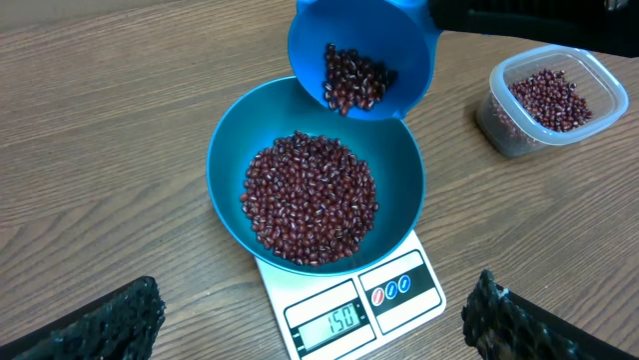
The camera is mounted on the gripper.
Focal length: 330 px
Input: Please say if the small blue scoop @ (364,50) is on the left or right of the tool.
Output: Right.
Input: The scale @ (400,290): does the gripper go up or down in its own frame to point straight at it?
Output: Down.
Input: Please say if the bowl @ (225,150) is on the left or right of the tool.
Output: Left.
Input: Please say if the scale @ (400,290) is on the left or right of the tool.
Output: Right.
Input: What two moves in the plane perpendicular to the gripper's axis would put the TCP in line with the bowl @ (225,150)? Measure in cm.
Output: Left by 7.6 cm, down by 2.1 cm.
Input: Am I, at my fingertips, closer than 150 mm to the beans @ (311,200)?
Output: No.
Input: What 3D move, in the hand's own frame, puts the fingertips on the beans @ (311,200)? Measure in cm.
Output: Left by 0.8 cm, down by 6.6 cm, forward by 17.3 cm.
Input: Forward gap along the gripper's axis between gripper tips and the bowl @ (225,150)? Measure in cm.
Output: 17.3 cm.
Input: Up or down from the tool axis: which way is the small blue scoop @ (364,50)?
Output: Up.
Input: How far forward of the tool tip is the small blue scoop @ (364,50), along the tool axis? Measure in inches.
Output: 6.1 in.
